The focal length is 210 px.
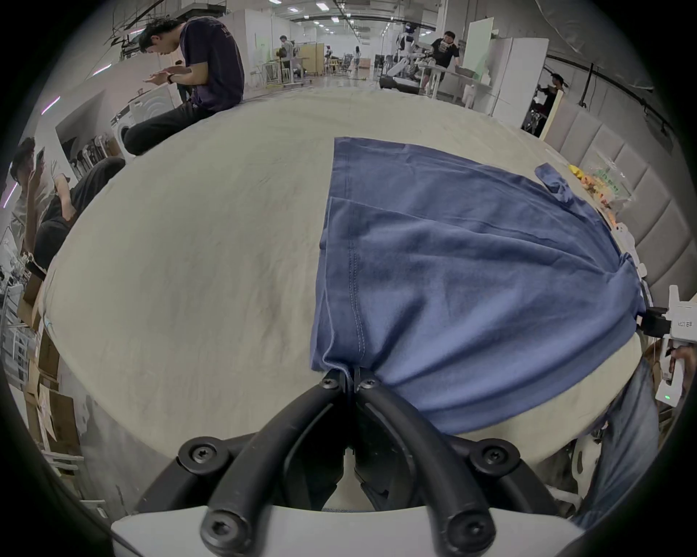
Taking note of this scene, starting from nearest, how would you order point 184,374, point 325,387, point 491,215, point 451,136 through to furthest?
point 325,387 < point 184,374 < point 491,215 < point 451,136

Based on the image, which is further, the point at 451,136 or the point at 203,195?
the point at 451,136

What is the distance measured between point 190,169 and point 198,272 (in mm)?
233

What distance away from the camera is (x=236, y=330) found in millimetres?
125

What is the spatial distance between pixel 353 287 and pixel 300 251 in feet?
0.166

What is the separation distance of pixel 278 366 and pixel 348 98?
2.237 ft

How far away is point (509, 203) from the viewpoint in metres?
0.202

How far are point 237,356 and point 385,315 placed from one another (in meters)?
0.102

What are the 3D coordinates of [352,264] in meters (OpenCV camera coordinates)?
(0.002, -0.011, 0.151)

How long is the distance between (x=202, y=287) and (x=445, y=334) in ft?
0.611

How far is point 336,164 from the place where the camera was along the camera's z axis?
22.0 centimetres

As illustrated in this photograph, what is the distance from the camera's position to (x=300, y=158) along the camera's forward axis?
23.0cm

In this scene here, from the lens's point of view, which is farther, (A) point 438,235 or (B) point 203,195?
(B) point 203,195

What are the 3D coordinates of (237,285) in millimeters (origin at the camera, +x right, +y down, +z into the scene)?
(-82, 4, 139)

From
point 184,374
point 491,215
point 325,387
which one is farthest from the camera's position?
point 491,215

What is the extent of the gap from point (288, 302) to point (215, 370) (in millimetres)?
71

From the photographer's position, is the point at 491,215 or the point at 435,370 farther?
the point at 491,215

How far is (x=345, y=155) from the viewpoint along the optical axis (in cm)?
23.1

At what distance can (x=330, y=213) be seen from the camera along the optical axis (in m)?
0.174

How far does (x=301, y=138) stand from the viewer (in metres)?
0.267

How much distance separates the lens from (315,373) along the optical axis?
0.386 feet

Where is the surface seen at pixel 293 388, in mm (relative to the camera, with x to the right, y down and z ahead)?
(-34, 67, 112)

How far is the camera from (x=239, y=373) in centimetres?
11.2
